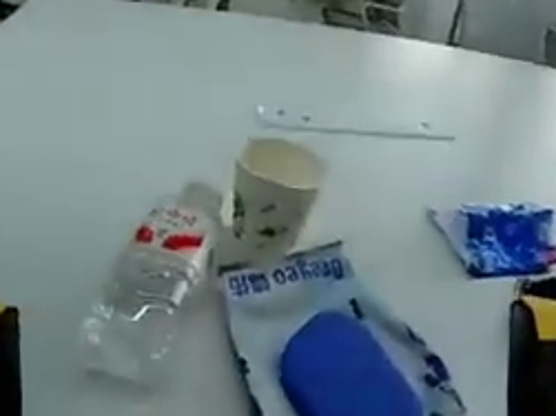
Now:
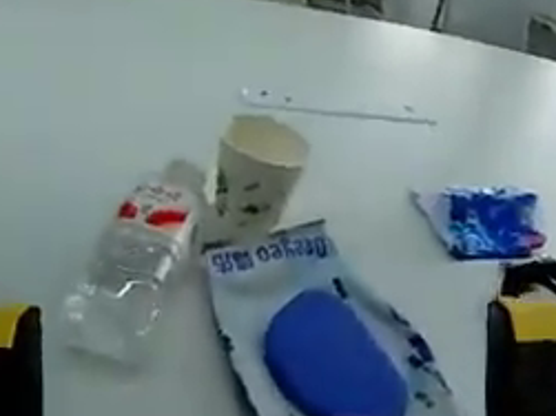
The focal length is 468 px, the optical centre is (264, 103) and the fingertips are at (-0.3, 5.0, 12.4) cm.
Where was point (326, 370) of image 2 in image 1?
[342, 391]
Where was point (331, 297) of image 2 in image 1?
[347, 318]
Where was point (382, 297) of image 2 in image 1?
[398, 317]
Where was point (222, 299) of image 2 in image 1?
[239, 322]
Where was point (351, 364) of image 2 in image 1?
[366, 384]
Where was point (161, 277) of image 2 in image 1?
[177, 301]
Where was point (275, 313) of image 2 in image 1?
[292, 334]
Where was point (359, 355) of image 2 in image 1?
[375, 375]
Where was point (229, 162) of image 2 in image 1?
[245, 185]
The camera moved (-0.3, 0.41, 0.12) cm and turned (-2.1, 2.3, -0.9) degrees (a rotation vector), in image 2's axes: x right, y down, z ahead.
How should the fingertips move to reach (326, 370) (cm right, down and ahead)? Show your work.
In image 1: (342, 391)
Lens distortion: too large to triangulate
Depth by eye ≈ 24.0 cm
Right of the camera ≈ 3.7 cm
Down from the camera ≈ 15.7 cm
Offset = (right, down, depth) - fingertips = (3.7, 15.7, 24.0) - (-0.3, 5.0, 12.4) = (4.0, 10.7, 11.6) cm
Would closing now pinch that exact spot? no
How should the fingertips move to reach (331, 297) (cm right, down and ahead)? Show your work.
In image 1: (347, 318)
Lens distortion: too large to triangulate
Depth by eye ≈ 29.8 cm
Right of the camera ≈ 4.6 cm
Down from the camera ≈ 13.3 cm
Offset = (right, down, depth) - fingertips = (4.6, 13.3, 29.8) - (-0.3, 5.0, 12.4) = (4.9, 8.3, 17.4) cm
Would closing now pinch that exact spot? no
